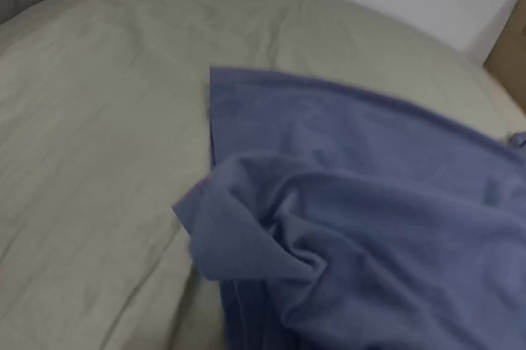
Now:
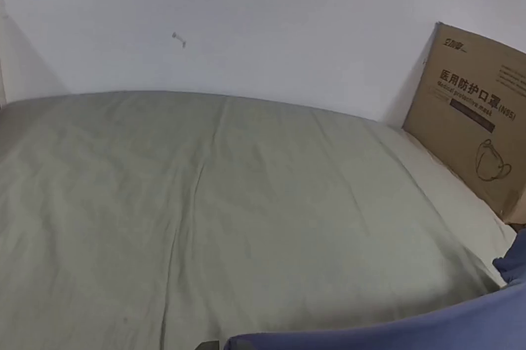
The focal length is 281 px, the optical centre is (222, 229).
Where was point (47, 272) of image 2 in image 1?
[127, 57]
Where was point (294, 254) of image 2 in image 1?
[383, 90]
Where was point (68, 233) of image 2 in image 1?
[152, 37]
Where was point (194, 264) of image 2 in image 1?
[285, 68]
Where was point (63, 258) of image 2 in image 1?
[146, 49]
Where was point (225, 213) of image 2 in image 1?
[315, 47]
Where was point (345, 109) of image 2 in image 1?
[428, 30]
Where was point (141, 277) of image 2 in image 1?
[229, 65]
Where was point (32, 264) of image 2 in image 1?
[111, 53]
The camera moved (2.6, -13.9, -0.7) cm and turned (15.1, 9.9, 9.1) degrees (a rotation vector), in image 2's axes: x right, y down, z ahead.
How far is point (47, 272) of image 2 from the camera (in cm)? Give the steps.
Same point in image 1: (127, 57)
Lens distortion: too large to triangulate
Estimated depth ≈ 26.9 cm
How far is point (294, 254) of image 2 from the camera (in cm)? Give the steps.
Same point in image 1: (383, 90)
Lens distortion: too large to triangulate
Estimated depth ≈ 34.0 cm
